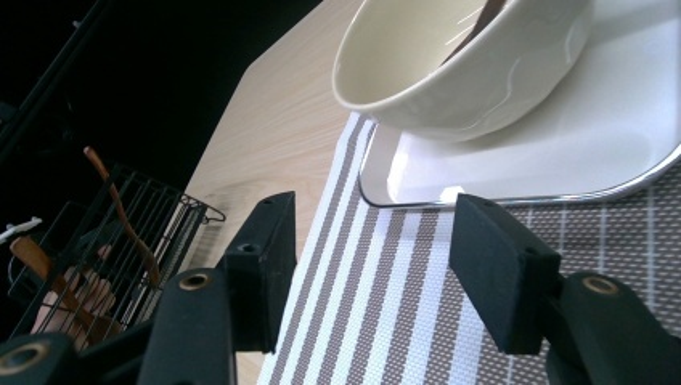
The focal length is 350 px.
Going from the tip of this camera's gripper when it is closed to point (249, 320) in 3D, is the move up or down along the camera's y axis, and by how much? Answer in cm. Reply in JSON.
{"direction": "down", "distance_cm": 2.1}

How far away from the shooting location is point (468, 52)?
0.372ft

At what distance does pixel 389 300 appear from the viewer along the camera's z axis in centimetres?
18.1

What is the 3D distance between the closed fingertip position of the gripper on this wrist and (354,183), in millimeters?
142

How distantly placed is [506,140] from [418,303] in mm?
90

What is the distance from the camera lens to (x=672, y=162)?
108mm

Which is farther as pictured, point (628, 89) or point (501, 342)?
point (628, 89)

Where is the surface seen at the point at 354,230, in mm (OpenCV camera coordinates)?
(9, 25, 229)

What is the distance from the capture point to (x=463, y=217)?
0.095 m

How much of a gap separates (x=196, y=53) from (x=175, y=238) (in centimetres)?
105.7

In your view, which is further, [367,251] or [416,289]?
[367,251]

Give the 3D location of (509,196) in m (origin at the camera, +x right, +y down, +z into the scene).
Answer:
(0.075, 0.002, 0.154)

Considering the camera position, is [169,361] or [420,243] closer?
[169,361]

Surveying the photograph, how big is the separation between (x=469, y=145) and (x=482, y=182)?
0.025 meters

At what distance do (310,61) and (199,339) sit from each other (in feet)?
1.474

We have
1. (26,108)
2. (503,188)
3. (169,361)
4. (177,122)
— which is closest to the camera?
(169,361)

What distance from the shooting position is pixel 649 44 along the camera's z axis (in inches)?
5.43

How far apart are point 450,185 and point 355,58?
89mm

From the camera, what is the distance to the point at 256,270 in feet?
0.233

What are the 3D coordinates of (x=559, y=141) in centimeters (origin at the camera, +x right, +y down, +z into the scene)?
(9.4, -2.1, 14.8)

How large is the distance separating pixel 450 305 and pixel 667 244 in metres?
0.078

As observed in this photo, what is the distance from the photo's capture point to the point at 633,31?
0.145 metres

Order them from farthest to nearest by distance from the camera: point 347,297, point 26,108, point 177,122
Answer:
1. point 177,122
2. point 26,108
3. point 347,297

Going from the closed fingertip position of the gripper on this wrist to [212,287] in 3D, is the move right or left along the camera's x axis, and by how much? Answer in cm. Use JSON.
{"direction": "left", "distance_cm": 3.3}

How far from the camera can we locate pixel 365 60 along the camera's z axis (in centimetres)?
20.1

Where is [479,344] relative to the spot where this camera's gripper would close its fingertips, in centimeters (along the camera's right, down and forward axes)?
(4.6, 5.4, 2.5)

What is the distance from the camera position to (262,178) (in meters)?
0.397
